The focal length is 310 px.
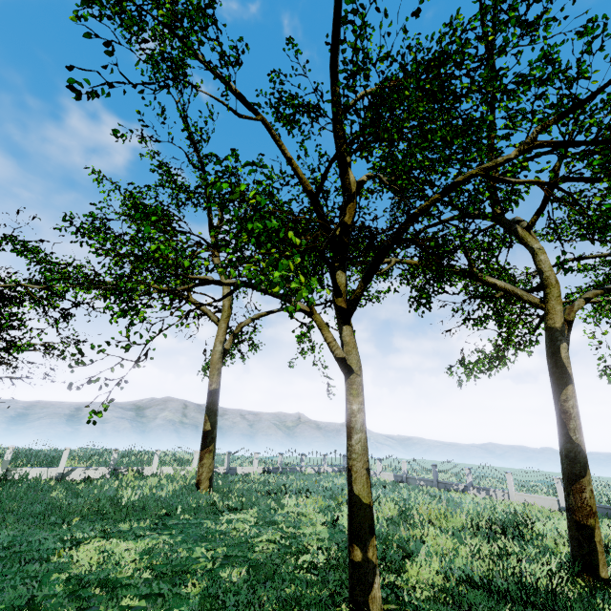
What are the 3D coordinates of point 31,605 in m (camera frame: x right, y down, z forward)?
(-6.25, 6.86, 6.98)

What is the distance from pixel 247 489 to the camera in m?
21.8

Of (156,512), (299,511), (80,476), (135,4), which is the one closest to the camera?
(135,4)

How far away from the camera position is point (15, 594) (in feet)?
24.1

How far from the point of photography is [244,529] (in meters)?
13.5

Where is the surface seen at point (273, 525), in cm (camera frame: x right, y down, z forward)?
(-150, 1035, 1437)

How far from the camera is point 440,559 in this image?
11109 mm

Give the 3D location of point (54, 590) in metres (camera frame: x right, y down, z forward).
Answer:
(-6.16, 7.00, 7.50)

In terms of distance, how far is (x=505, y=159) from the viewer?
8.48m

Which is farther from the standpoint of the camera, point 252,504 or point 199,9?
point 252,504

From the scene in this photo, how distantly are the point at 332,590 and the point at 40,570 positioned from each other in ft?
26.5

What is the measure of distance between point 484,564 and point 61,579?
1296 cm

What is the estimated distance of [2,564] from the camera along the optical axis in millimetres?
8883

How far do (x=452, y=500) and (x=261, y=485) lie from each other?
1426cm

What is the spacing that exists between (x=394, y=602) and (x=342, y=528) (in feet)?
23.0

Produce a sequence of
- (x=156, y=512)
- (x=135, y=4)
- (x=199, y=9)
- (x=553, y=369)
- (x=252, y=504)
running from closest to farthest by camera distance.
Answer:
(x=199, y=9), (x=135, y=4), (x=553, y=369), (x=156, y=512), (x=252, y=504)

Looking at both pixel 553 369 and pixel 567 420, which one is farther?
pixel 553 369

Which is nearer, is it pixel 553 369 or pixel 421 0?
pixel 421 0

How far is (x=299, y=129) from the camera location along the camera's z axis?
14805 mm

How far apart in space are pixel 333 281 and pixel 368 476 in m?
6.19

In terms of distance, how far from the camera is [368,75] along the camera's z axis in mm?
8523

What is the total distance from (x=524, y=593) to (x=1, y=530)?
17.5 metres

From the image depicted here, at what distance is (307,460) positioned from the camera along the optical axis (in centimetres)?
6200
